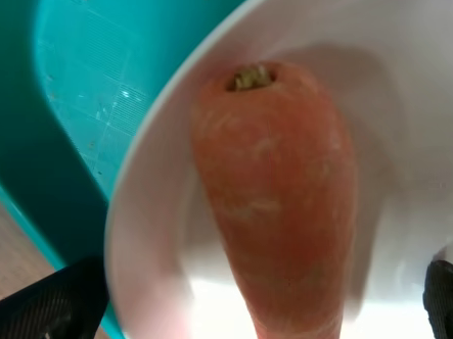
lateral and vertical gripper move to the bowl at pixel (449,53): Right by 4.1 cm and up by 6.1 cm.
